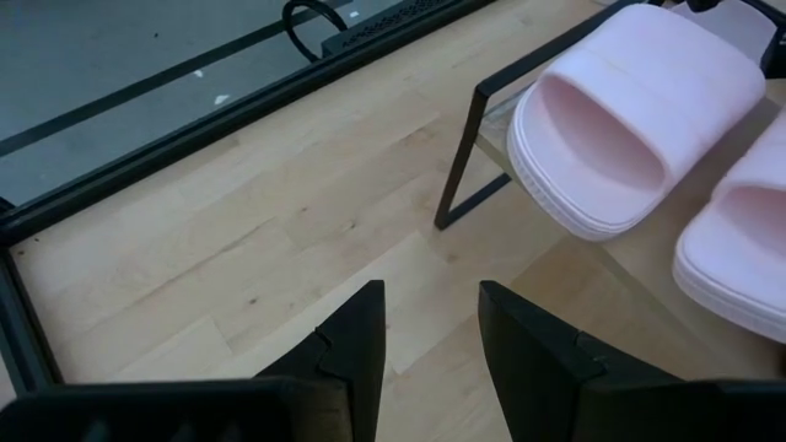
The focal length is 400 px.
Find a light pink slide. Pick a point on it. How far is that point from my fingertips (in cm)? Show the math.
Where the fingertips would meet: at (433, 294), depth ≈ 11.0 cm
Light pink slide: at (631, 104), depth ≈ 20.8 cm
Forward = object depth − fingertip depth = 20.8 − 11.0 = 9.8 cm
Right of the fingertips ≈ 11.4 cm
Down from the fingertips ≈ -8.2 cm
Distance = √(forward² + right² + down²) = √(9.8² + 11.4² + (-8.2)²) = 17.1 cm
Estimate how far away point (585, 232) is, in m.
0.208
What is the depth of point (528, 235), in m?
0.394
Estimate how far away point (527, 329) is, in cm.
7.6
